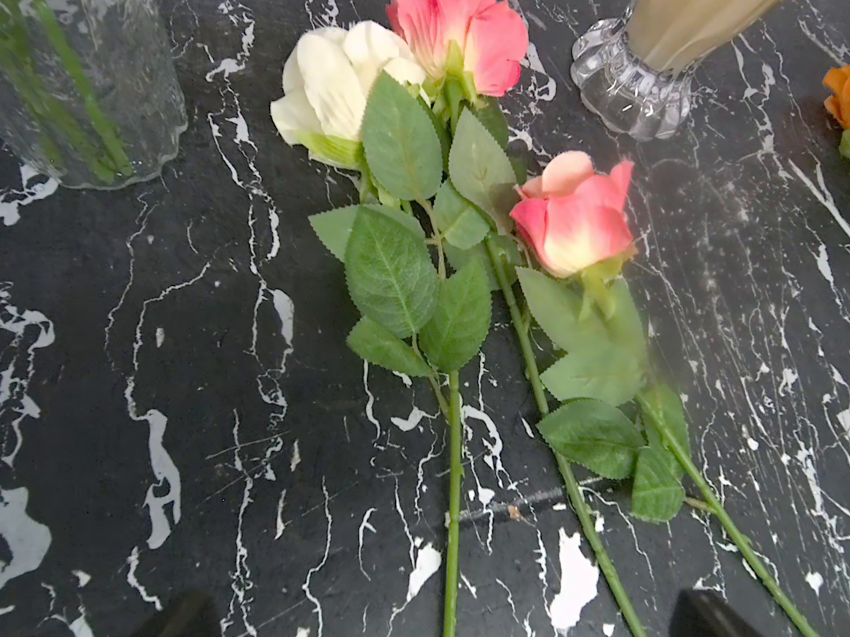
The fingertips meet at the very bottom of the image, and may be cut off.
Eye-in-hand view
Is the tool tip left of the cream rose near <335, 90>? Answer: No.
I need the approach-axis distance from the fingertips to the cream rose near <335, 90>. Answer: 198 mm.
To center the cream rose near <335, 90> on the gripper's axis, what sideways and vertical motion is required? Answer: Left by 55 mm, up by 85 mm.
